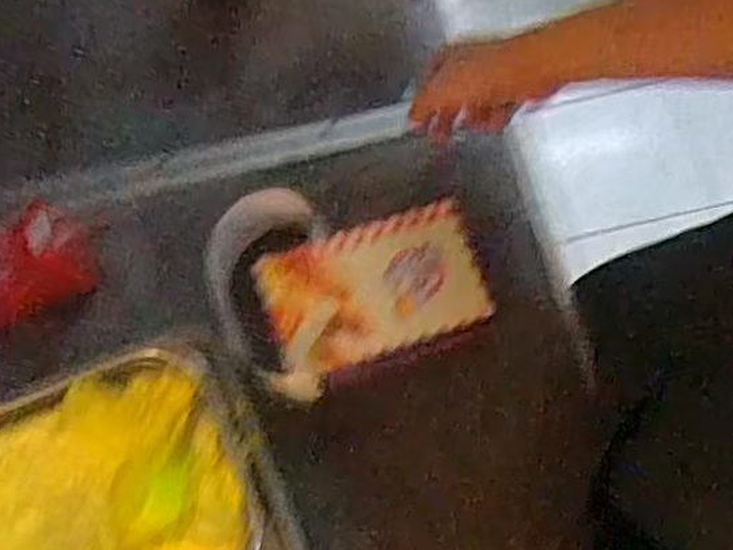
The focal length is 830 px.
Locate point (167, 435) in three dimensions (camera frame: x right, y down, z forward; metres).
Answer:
(-0.164, 0.133, 0.686)

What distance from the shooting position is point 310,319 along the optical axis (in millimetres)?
689

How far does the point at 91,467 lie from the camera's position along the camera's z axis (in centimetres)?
67.9

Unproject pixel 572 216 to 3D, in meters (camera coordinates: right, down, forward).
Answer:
(0.159, -0.045, 0.641)

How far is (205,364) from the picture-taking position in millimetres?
689

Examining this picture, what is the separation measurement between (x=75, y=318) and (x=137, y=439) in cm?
14.8

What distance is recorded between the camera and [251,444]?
2.220 ft

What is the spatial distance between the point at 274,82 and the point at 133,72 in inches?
5.31

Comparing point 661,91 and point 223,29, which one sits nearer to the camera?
point 661,91

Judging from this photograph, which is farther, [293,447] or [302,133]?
[302,133]

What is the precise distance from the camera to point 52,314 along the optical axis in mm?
764

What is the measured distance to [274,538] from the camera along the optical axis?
65.9cm

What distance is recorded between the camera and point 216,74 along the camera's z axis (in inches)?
32.42

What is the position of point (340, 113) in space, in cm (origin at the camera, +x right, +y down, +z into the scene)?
(-2.5, -15.7, 82.6)

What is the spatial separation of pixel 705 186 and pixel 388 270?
25.5 cm

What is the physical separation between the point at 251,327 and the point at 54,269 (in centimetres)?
20.7

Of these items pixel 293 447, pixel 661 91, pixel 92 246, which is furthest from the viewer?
pixel 92 246

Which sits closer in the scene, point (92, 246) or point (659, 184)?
point (659, 184)

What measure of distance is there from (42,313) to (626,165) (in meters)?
0.519

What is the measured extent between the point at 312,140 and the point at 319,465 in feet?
1.061

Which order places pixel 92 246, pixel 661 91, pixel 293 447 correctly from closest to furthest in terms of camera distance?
pixel 661 91 → pixel 293 447 → pixel 92 246

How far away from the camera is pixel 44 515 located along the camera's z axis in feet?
2.181

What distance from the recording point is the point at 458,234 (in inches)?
27.16
